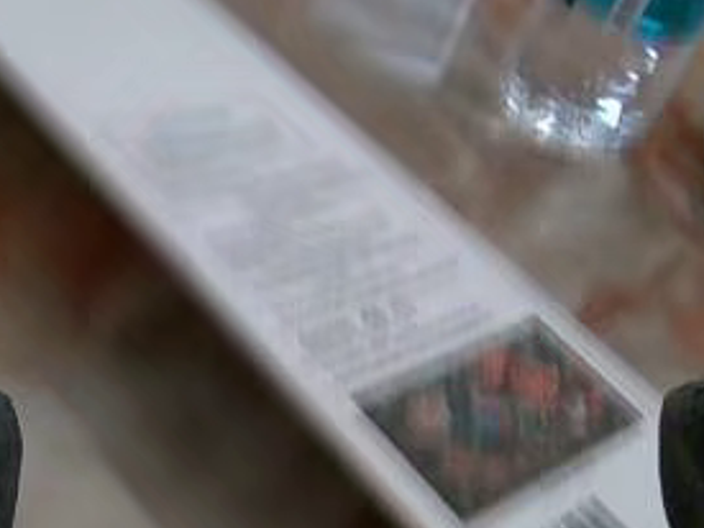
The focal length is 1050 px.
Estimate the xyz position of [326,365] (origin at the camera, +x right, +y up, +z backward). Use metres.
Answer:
(-0.005, -0.017, -0.173)

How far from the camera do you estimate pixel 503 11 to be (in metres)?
0.40

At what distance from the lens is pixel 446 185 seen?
0.955 feet

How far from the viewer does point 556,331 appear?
20.3 centimetres

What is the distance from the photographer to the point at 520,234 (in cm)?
28.5

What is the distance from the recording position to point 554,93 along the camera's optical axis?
1.067ft

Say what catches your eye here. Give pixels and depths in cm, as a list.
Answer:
- flat white box [280, 242]: 19.7 cm

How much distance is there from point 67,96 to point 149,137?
19mm

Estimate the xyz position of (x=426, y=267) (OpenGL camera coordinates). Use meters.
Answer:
(0.014, -0.001, -0.208)

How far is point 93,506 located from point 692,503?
0.10 metres

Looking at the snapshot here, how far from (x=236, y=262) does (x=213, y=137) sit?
0.150ft

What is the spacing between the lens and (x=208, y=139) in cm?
22.0

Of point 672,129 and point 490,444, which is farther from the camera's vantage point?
point 672,129

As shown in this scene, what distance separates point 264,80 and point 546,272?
0.09 meters

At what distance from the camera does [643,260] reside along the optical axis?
0.30 m

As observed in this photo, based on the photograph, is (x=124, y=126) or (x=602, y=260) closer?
(x=124, y=126)

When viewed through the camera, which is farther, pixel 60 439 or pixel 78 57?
pixel 78 57

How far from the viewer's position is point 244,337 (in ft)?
0.57
